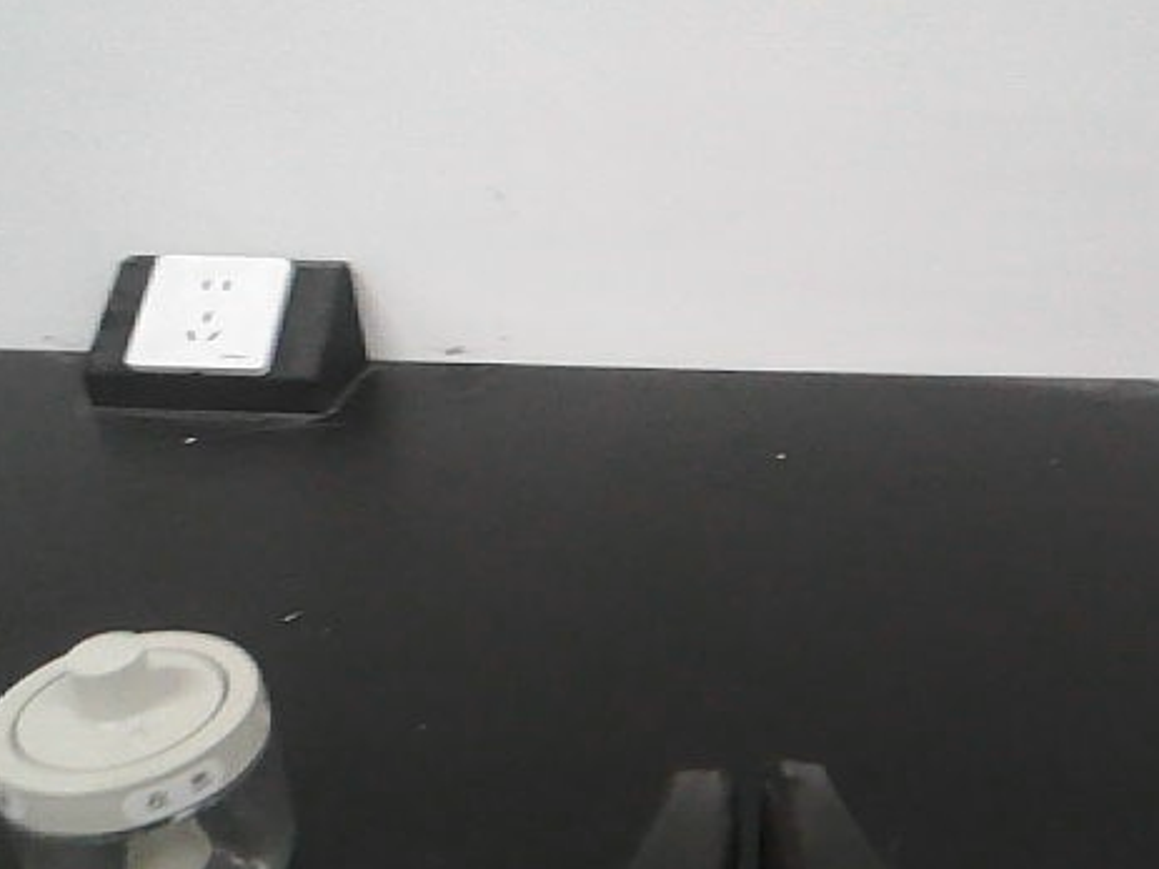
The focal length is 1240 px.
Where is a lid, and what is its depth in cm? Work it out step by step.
Position in the image: (136, 727)
Edge pixels: (96, 638), (149, 823)
Size in pixels = sqrt((149 - 96)^2 + (823 - 638)^2) = 192 px
Physical size: about 6.0 cm
Depth = focal length * physical size / size in pixels = 1240 * 6.0 / 192 = 38.8 cm
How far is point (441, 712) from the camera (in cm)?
51.9
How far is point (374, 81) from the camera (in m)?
0.747
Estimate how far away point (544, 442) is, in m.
0.735
